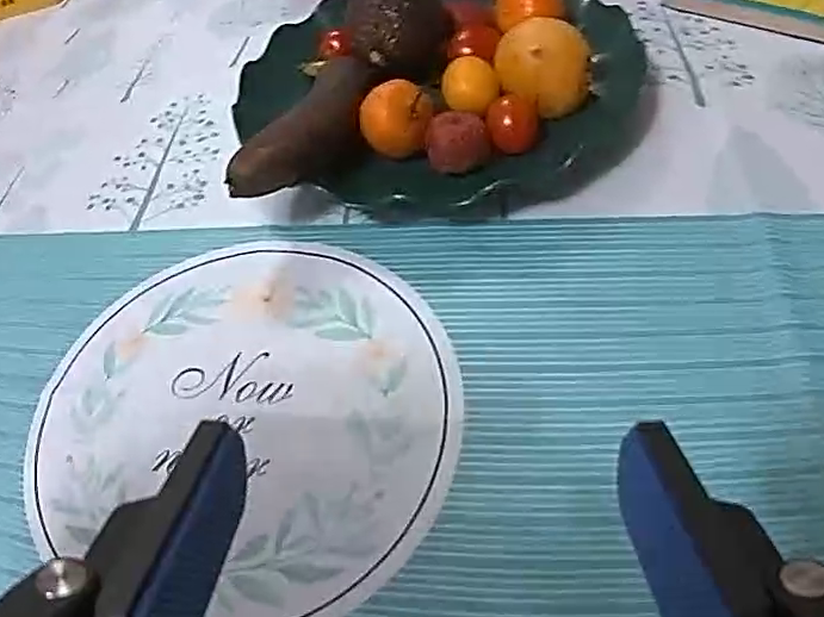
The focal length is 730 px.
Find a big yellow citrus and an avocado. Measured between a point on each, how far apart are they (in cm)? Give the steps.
Big yellow citrus: pixel (545, 66), depth ≈ 36.9 cm
Avocado: pixel (396, 26), depth ≈ 40.3 cm
Difference across the image ≈ 8.5 cm
Depth difference = 40.3 - 36.9 = 3.4 cm
Distance = √(difference across the image² + depth difference²) = √(8.5² + 3.4²) = 9.2 cm
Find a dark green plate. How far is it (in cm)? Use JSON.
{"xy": [607, 91], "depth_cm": 38.9}
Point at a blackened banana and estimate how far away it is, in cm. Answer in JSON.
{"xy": [298, 134], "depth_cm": 34.5}
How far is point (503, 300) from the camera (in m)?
0.321
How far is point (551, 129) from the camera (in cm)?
38.5
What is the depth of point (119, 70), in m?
0.525
